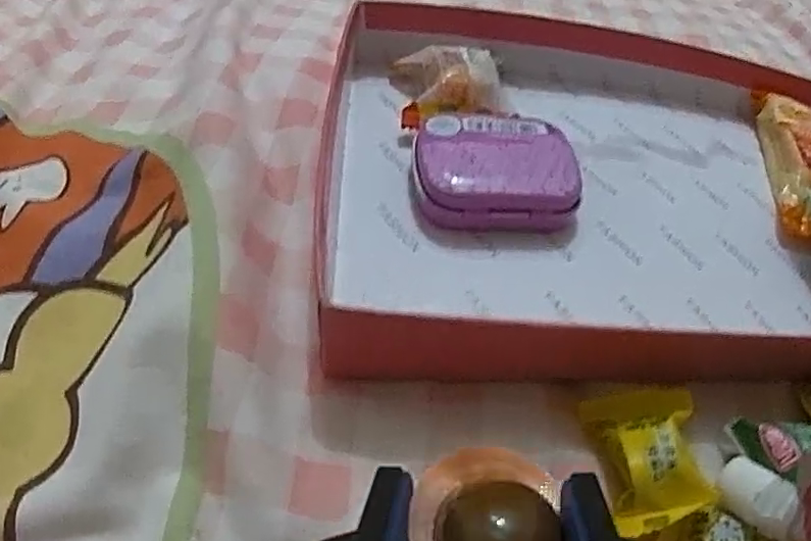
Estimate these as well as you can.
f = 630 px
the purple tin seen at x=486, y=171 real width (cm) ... 5.8
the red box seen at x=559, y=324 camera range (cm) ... 15.6
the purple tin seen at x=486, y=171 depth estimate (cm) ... 20.7
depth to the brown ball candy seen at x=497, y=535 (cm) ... 10.9
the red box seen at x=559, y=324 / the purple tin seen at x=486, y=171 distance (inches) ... 2.9
